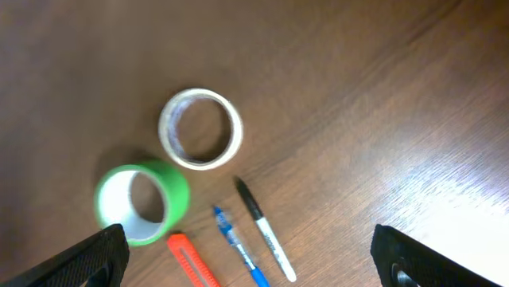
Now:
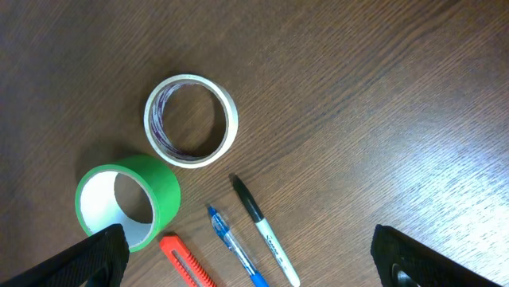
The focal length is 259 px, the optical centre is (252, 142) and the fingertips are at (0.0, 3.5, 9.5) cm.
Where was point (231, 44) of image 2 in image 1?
[237, 65]
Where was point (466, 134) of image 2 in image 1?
[436, 141]
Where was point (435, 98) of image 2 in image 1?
[408, 112]
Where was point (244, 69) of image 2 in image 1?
[248, 86]
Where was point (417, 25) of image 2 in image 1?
[392, 53]
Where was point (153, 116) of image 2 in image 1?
[167, 125]
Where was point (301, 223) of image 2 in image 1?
[296, 222]
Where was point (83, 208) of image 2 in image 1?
[102, 204]
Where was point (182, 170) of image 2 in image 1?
[192, 172]
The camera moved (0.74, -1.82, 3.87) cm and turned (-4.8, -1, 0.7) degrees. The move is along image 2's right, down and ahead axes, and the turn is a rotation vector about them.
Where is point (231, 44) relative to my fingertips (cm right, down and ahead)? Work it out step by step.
Same point in image 1: (237, 65)
Lens distortion: small, but there's too little parallax to triangulate reliably
Depth ≈ 25.6 cm
Right of the camera = (x − centre x) × depth ÷ focal length = (231 − 252) × 25.6 ÷ 259 = -2.1 cm
Down from the camera = (y − centre y) × depth ÷ focal length = (44 − 142) × 25.6 ÷ 259 = -9.7 cm
From the fingertips = (right, down, depth) − fingertips = (-2.1, -9.7, 25.6) − (0.0, 3.5, 9.5) = (-2.1, -13.2, 16.1) cm
Would closing now pinch that exact spot? no
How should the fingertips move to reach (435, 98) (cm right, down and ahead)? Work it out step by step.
Same point in image 1: (408, 112)
Lens distortion: small
Without the rotation = (408, 112) rotated by (4.8, 1, -0.7) degrees = (416, 87)
Disparity in x = 416 − 435 = -19 px
Pixels from centre = 416 − 252 = 164 px
Depth = (focal length × move right − pixels from centre × move ahead) ÷ disparity = (259 × 0.74 − 164 × 3.87) ÷ (-19) = (191.66 − 634.68) ÷ (-19) = -443.02 ÷ (-19) = 23.3 cm
Right of the camera ≈ 16.7 cm
Down from the camera ≈ -4.0 cm
From the fingertips = (right, down, depth) − fingertips = (16.7, -4.0, 23.3) − (0.0, 3.5, 9.5) = (16.7, -7.5, 13.8) cm
Would closing now pinch that exact spot? no
